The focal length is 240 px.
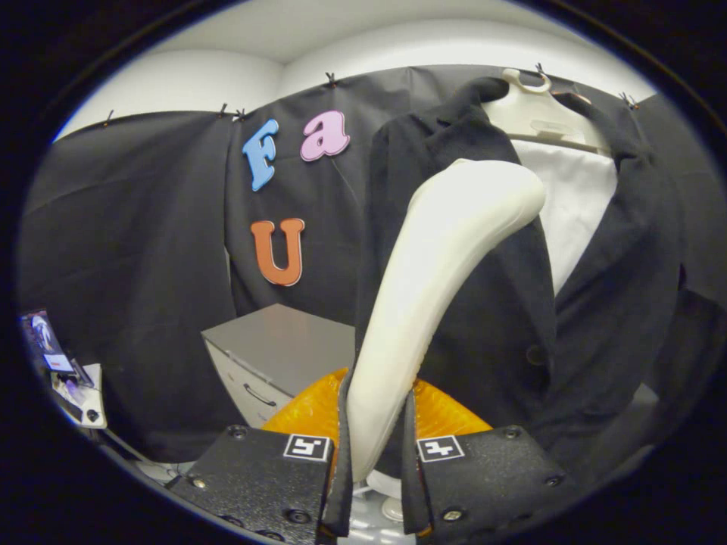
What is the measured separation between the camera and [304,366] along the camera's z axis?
1.466 ft

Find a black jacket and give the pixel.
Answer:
[494,303]

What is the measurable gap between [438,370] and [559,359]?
0.118 meters

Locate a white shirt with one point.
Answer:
[570,204]

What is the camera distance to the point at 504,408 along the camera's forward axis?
0.557ft

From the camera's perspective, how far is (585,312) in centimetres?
13.8

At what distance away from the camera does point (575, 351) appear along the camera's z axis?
0.140m

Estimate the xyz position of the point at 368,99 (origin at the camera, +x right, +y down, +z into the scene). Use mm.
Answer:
(2, -691, 636)

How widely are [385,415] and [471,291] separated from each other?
13.8cm

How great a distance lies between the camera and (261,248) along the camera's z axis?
0.975m

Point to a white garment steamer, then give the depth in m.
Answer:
(434, 280), 0.102 m

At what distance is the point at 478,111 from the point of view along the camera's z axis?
0.527 ft

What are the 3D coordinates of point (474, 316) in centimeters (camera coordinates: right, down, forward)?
(9.4, 4.3, 19.0)

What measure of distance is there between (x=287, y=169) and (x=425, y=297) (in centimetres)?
93.0

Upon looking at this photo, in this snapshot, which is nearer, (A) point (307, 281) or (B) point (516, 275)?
(B) point (516, 275)

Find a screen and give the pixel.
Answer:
(59, 363)

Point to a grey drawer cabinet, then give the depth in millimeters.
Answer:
(276, 348), 514 millimeters

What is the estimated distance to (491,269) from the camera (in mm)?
180

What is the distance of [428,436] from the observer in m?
0.066

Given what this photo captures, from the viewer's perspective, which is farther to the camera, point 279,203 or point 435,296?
point 279,203

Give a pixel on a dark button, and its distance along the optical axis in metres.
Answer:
(535, 354), 0.158 metres

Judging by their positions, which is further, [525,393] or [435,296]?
[525,393]

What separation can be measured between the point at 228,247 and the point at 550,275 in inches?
45.77
